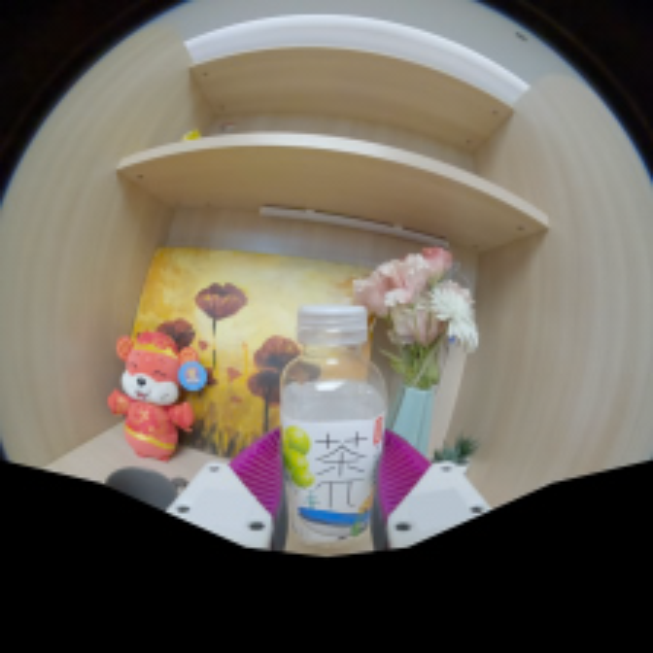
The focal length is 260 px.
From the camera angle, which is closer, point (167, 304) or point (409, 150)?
point (167, 304)

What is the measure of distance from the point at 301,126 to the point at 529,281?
2.013ft

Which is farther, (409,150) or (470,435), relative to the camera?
(409,150)

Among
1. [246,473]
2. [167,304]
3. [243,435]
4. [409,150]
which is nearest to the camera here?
[246,473]

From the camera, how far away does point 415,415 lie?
36.8cm

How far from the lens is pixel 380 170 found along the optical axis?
289 millimetres

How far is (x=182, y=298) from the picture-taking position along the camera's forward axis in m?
0.452

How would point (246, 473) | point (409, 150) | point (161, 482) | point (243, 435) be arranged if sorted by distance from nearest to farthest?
point (246, 473) < point (161, 482) < point (243, 435) < point (409, 150)

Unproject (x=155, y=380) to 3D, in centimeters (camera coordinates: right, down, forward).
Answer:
(-27.2, 8.7, 33.1)

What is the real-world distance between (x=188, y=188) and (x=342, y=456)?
0.508 meters

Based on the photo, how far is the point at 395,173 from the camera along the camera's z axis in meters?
0.288

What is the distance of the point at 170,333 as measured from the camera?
43.7cm

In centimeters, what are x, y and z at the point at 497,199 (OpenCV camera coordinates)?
(23.9, -17.7, 26.5)

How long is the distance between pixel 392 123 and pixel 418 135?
7.6 centimetres

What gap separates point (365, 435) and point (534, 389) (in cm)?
35.5

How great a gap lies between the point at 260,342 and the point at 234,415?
0.465ft

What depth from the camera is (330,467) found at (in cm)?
10.9

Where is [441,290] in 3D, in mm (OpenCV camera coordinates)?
(173, -54, 358)

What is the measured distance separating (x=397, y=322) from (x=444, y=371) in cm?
24.6

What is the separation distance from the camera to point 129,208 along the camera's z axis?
33.7 cm

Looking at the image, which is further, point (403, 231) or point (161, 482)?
point (403, 231)

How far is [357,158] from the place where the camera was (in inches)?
10.67

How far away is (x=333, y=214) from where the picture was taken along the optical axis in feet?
1.568
